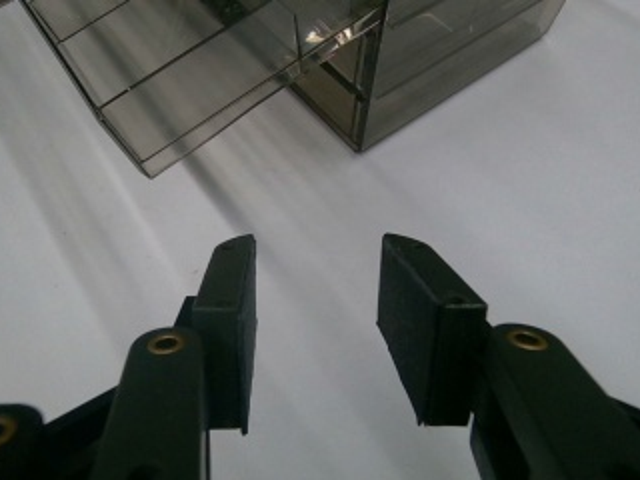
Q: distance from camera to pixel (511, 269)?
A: 192 millimetres
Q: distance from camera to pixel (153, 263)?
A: 187 millimetres
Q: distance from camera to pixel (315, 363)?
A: 171 millimetres
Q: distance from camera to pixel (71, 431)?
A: 59 millimetres
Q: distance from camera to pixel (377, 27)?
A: 154 millimetres
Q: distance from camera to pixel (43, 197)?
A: 199 millimetres
